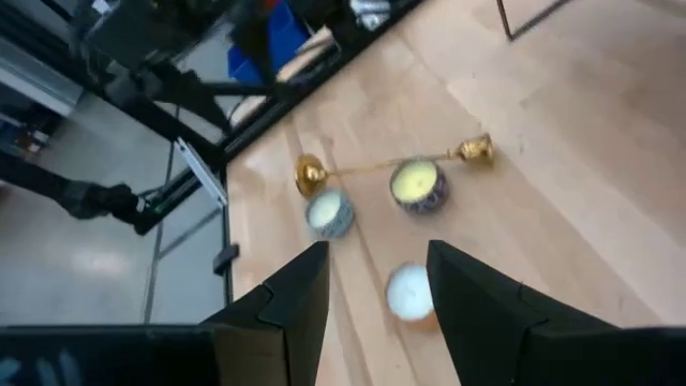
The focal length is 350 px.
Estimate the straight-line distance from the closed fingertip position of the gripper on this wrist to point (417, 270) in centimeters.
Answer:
23.6

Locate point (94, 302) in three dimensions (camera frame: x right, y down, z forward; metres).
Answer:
(-1.936, 0.829, 2.653)

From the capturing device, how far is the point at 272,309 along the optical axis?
0.207 feet

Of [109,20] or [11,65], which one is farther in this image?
[11,65]

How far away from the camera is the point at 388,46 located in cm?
59.0

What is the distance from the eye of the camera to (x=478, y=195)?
368 mm

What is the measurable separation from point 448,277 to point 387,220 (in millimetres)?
335

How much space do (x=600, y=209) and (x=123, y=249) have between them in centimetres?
325.4

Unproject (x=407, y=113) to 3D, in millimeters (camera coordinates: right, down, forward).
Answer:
(89, -116, 487)

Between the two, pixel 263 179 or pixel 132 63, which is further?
pixel 263 179

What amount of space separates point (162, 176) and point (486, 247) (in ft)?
10.02

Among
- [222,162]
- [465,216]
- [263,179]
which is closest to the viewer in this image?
[465,216]

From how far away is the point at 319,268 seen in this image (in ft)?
0.27

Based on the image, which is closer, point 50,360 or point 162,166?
point 50,360

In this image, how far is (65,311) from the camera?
2.87 meters

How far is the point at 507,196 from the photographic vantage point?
13.73 inches

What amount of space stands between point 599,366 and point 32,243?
18.595ft

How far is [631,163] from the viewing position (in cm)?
29.8

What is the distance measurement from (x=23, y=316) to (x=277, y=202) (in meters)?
4.24

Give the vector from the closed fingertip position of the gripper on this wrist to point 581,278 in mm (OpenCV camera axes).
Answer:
(184, 49, 172)

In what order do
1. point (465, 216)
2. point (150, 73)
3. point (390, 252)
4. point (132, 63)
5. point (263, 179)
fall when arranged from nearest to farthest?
point (132, 63) → point (150, 73) → point (465, 216) → point (390, 252) → point (263, 179)

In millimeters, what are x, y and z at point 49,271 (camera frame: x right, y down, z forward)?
(-3033, 780, 3521)

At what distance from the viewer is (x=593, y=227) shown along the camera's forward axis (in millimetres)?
293

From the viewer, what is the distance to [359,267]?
0.41m

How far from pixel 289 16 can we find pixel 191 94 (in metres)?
2.04

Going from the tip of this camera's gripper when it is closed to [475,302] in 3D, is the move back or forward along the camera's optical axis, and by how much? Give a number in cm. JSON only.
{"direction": "back", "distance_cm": 3.6}

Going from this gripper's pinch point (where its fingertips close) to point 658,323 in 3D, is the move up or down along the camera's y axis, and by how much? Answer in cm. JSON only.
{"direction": "down", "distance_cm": 7.2}
